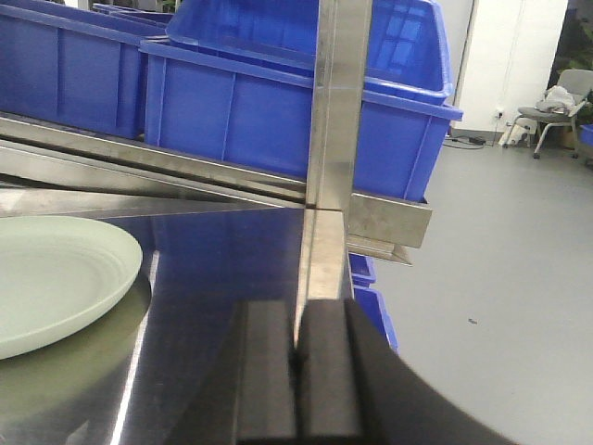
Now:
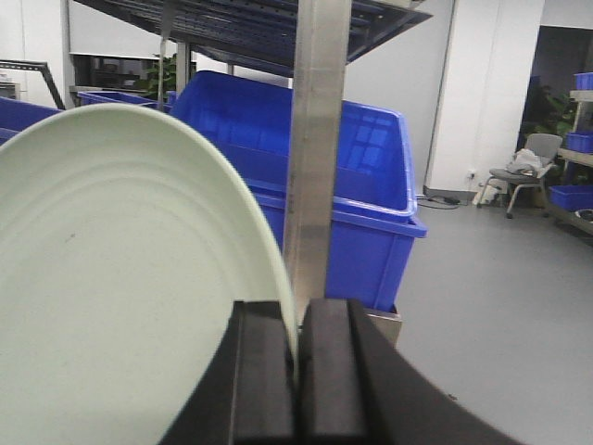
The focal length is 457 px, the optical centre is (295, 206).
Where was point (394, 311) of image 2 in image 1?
[424, 202]
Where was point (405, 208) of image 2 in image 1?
[440, 89]
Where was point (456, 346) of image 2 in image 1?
[477, 275]
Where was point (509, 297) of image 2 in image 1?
[533, 232]
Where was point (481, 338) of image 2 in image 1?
[502, 269]
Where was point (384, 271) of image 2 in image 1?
[416, 158]
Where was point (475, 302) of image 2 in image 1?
[498, 236]
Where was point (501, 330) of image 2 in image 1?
[524, 262]
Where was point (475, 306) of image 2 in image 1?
[498, 240]
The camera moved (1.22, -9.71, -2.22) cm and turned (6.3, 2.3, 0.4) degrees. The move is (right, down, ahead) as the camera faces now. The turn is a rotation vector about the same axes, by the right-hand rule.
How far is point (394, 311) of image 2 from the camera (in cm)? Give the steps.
In image 1: (424, 202)
Lens distortion: small
Corrected for the turn = (424, 202) rotated by (-6.3, -2.3, -0.4) degrees = (405, 251)
Shift in y = 251 − 311 = -60 px
Pixels from centre = 251 − 206 = 45 px
Depth = (focal length × move down − pixels from centre × move ahead) ÷ shift = (457 × (-9.71) − 45 × (-2.22)) ÷ (-60) = (-4437.47 − (-99.9)) ÷ (-60) = -4337.57 ÷ (-60) = 72.3 cm
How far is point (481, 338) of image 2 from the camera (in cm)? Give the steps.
In image 1: (502, 269)
Lens distortion: small
Corrected for the turn = (502, 269) rotated by (-6.3, -2.3, -0.4) degrees = (485, 318)
Shift in y = 318 − 338 = -20 px
Pixels from centre = 318 − 206 = 112 px
Depth = (focal length × move down − pixels from centre × move ahead) ÷ shift = (457 × (-9.71) − 112 × (-2.22)) ÷ (-20) = (-4437.47 − (-248.64)) ÷ (-20) = -4188.83 ÷ (-20) = 209.4 cm
